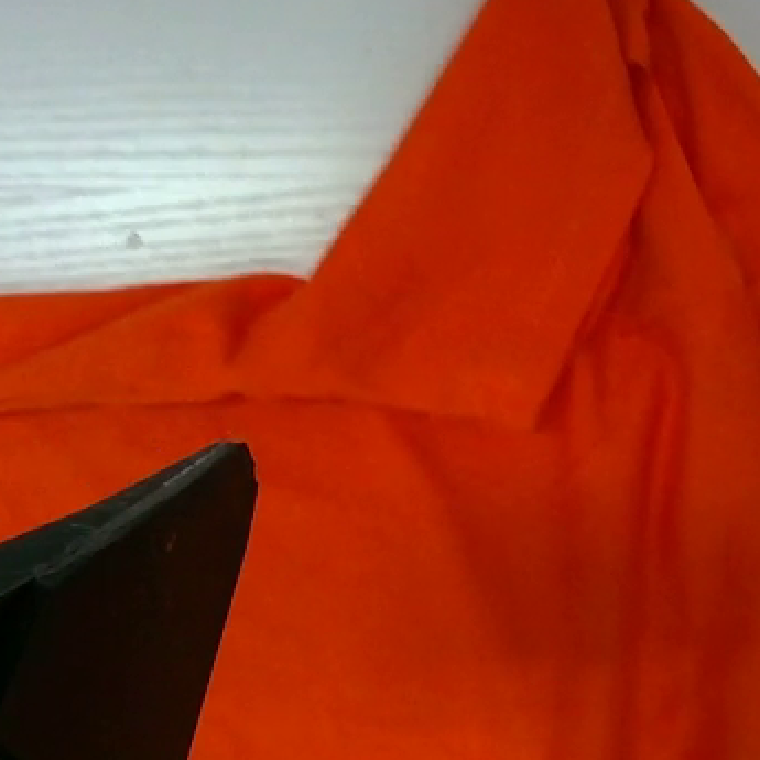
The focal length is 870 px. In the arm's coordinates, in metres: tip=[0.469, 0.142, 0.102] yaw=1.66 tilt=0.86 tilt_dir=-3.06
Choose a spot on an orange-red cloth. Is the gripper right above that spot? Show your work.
Orange-red cloth: pixel (509, 655)
Spot straight below the gripper: (506, 416)
Offset right in the picture ~ 0.001 m
Offset up in the picture ~ -0.067 m
Picture right, in the arm's axes = (cos(yaw), sin(yaw)) = (cos(1.66), sin(1.66)) = (-0.089, 0.996)
Picture up, in the arm's axes = (-sin(yaw), cos(yaw)) = (-0.996, -0.089)
Move = offset right * picture right + offset up * picture up = 0.001 * (-0.089, 0.996) + (-0.067) * (-0.996, -0.089) = (0.067, 0.007) m
New position = tip + move = (0.469, 0.142) + (0.067, 0.007) = (0.536, 0.149) m
Distance to move = sqrt(0.067**2 + 0.007**2) = 0.067 m
Lined up (within 0.02 m)? 0.067 >= 0.02, so no
